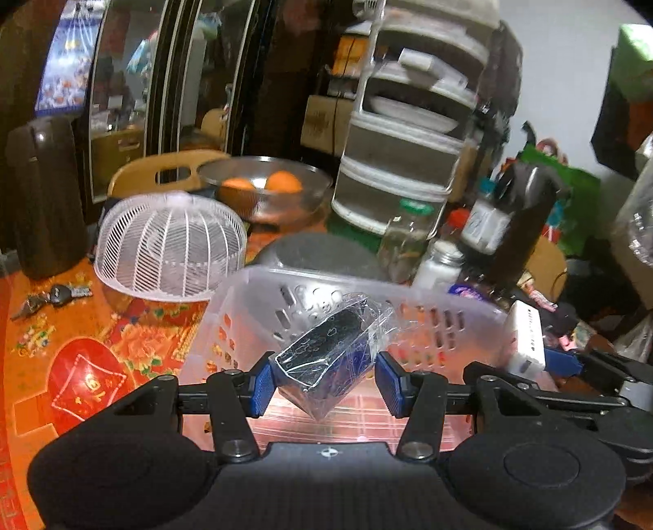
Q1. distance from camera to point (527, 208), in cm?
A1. around 39.8 cm

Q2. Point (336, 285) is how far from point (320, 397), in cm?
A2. around 14.5 cm

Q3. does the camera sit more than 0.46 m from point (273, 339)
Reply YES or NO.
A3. NO

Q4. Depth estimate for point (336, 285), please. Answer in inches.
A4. around 10.4 in

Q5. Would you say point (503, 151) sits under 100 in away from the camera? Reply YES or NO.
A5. YES

